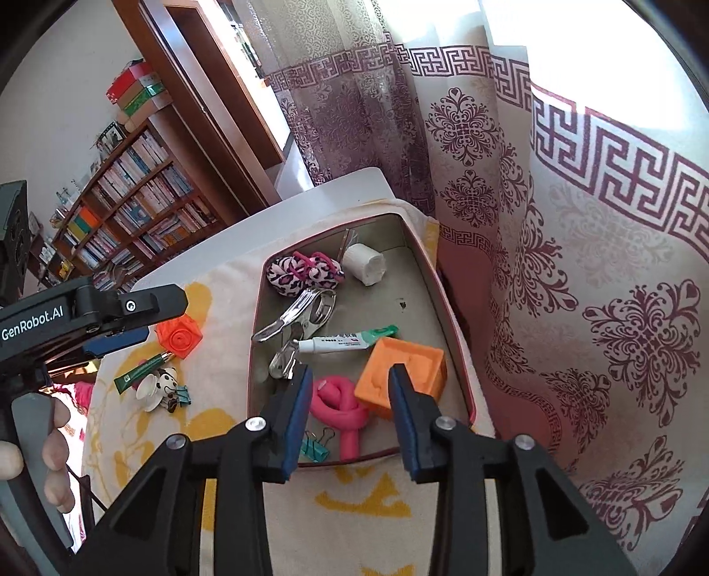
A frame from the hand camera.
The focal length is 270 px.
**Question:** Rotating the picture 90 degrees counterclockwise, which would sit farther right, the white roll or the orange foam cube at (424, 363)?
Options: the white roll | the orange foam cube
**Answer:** the orange foam cube

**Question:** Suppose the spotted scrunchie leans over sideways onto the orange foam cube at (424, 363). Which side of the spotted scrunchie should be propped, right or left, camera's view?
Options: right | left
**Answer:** right

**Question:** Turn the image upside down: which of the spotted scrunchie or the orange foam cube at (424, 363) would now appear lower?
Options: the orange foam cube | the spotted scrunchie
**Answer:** the spotted scrunchie

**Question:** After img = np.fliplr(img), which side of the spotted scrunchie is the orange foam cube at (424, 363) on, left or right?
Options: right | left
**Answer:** left

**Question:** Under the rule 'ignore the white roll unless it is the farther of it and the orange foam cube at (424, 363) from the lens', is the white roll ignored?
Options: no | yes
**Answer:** no

